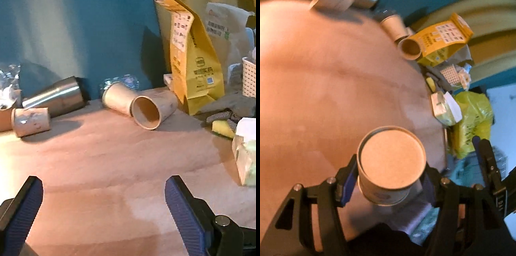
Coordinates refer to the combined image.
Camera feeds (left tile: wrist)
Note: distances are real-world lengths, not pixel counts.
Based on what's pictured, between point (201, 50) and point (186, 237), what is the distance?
1.300ft

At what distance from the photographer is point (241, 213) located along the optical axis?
0.232 meters

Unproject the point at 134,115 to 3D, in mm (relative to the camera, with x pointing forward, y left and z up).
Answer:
(452, -14, 26)

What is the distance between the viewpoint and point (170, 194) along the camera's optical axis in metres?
0.114

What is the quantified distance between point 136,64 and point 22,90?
0.355 meters

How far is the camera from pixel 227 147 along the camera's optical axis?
34.6 centimetres

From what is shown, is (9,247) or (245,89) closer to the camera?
(9,247)

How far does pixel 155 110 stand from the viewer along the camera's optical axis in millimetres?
448

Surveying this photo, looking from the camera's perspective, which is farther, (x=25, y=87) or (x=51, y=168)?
(x=25, y=87)

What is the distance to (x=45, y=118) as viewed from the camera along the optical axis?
457 mm

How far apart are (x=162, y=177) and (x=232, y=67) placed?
0.312 m

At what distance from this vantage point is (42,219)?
26.2 cm

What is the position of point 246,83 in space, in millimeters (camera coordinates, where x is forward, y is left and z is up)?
(401, -266, 96)

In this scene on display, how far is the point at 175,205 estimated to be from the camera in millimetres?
105

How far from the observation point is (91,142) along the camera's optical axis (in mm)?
422

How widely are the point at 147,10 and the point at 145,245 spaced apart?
564 millimetres

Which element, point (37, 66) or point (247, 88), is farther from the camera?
point (37, 66)

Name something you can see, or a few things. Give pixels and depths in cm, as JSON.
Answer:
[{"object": "yellow paper bag", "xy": [193, 70], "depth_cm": 41.5}, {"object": "steel tumbler", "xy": [58, 97], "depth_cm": 50.9}]
